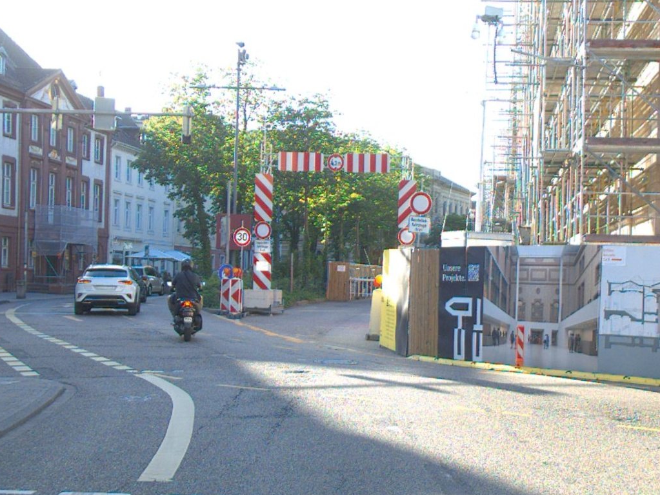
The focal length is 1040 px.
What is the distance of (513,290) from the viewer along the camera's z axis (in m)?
17.8

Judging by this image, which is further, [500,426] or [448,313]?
[448,313]

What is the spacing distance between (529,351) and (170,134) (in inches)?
1495

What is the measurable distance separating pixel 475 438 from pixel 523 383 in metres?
4.86

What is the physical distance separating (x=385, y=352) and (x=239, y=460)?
1151 centimetres

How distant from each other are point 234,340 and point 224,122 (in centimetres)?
3017

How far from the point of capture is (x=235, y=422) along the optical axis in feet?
35.9

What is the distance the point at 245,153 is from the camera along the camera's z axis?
53769 millimetres

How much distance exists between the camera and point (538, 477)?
7.96m

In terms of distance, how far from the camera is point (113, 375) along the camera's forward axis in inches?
635

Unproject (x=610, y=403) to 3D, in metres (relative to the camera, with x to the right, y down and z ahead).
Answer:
(3.47, 1.83, 12.70)

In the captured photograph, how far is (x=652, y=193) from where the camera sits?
24.8 meters

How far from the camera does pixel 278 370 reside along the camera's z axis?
1635 centimetres

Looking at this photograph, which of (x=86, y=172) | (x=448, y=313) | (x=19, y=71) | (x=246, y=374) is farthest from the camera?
(x=86, y=172)

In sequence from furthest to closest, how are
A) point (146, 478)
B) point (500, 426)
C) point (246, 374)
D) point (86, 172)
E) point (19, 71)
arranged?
point (86, 172) → point (19, 71) → point (246, 374) → point (500, 426) → point (146, 478)

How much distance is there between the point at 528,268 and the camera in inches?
691

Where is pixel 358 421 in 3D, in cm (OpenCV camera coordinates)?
(30, 177, 1105)

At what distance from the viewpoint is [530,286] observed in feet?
57.4

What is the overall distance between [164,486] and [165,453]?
1.32 metres

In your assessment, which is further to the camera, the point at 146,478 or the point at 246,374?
the point at 246,374

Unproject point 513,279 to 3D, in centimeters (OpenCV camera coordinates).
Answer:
(315, 53, 1775)

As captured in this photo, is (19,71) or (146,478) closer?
(146,478)

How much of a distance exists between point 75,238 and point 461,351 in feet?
161
